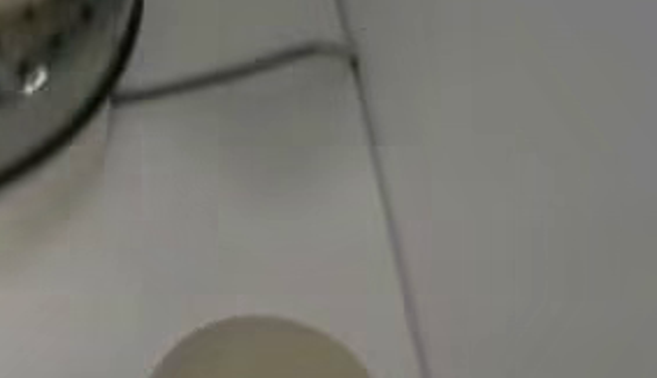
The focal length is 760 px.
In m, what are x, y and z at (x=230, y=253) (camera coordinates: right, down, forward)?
(-0.070, 0.046, 0.529)

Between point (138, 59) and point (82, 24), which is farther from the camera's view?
point (138, 59)

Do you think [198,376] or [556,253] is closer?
[198,376]

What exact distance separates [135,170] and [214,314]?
0.117m

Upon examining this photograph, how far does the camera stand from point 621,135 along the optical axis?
1.248 ft

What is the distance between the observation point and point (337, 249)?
21.96 inches

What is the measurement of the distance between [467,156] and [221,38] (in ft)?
0.721

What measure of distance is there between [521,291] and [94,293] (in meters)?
0.266

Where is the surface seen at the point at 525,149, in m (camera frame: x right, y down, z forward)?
(0.106, -0.020, 0.442)

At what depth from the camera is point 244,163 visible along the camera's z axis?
560 mm

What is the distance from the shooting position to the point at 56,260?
484 mm

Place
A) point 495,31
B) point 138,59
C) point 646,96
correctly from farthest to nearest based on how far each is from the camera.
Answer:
point 138,59 > point 495,31 > point 646,96

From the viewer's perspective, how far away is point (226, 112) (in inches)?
22.51

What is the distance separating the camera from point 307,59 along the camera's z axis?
2.016 ft

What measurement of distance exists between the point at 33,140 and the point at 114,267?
172 mm

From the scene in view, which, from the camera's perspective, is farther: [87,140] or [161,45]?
[161,45]

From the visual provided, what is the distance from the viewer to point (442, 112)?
0.521 meters

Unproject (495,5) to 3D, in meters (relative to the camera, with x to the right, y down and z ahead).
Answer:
(0.092, -0.102, 0.464)

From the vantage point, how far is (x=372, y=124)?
1.996 ft

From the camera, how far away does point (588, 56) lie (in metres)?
0.400

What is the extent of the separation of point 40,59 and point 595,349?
316 mm

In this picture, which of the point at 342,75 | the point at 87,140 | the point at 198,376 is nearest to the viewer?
the point at 198,376

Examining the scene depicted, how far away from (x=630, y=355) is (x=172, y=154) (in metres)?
0.323
